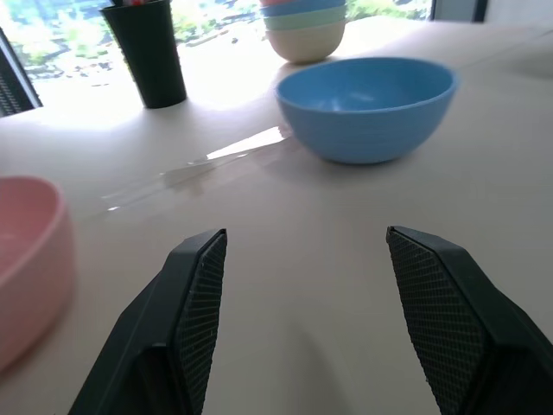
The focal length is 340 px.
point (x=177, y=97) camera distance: 46 centimeters
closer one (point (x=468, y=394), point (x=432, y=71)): Point (x=468, y=394)
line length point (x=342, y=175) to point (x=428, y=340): 19 centimeters
